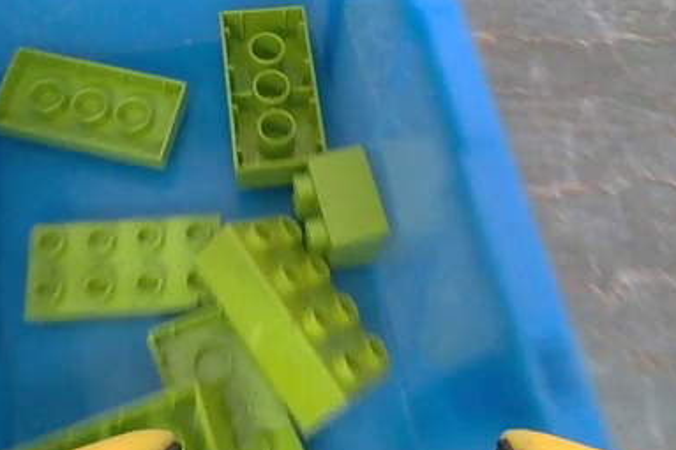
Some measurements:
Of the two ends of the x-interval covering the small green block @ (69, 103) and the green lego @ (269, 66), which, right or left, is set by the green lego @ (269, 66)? Right
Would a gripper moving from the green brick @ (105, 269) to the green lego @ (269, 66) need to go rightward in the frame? Yes
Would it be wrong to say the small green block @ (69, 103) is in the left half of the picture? No
